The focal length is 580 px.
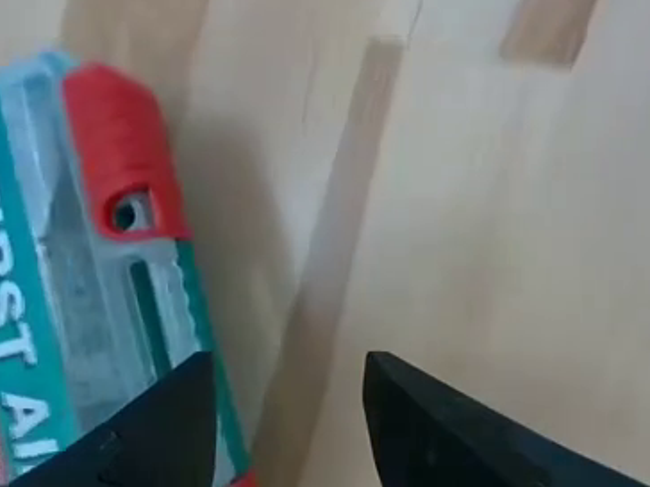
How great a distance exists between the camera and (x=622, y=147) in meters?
0.123

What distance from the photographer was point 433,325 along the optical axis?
0.432 ft

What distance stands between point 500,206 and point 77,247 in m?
0.087

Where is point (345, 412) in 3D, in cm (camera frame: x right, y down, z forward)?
(0.5, 4.0, 13.6)

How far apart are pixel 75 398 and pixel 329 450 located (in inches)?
2.48

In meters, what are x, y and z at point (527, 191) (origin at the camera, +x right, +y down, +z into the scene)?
(0.041, -0.010, 0.127)

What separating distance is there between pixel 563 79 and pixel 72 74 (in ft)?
0.323

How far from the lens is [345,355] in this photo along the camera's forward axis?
13.7 cm

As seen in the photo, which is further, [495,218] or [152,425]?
[495,218]

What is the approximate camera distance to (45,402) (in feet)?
0.334

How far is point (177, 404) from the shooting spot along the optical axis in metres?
0.079

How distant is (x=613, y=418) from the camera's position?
123 millimetres

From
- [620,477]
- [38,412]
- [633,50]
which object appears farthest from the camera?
[633,50]

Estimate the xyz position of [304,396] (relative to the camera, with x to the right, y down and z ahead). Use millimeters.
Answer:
(-5, 37, 139)

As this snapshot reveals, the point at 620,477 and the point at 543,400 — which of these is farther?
the point at 543,400

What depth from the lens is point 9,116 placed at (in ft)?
0.349

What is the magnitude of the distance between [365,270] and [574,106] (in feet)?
0.175

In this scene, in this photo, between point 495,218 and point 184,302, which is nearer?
point 184,302

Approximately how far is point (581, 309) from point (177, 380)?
0.274 ft

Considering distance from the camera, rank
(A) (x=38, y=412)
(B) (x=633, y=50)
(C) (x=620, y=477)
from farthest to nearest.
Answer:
(B) (x=633, y=50), (A) (x=38, y=412), (C) (x=620, y=477)

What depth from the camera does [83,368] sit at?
102 millimetres

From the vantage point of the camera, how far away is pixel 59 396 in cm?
10.2

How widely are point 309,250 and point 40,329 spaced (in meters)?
0.063
